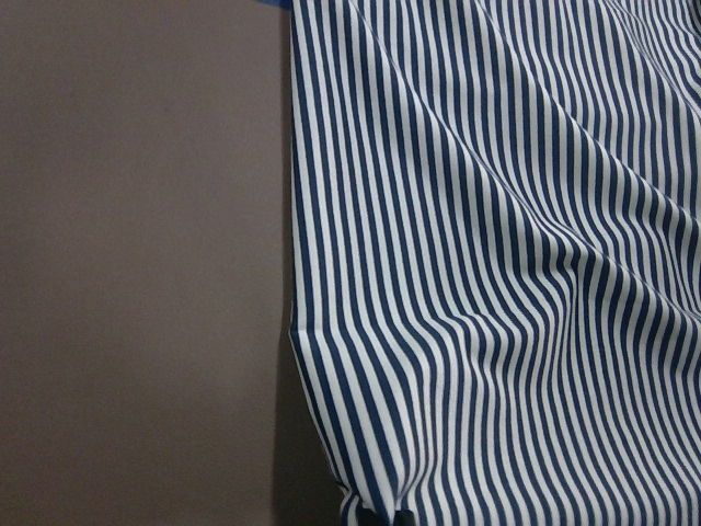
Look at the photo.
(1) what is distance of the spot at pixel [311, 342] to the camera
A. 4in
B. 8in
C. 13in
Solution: B
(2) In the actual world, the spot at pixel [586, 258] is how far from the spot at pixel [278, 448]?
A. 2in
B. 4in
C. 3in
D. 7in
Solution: D
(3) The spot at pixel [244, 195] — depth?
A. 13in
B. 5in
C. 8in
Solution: C
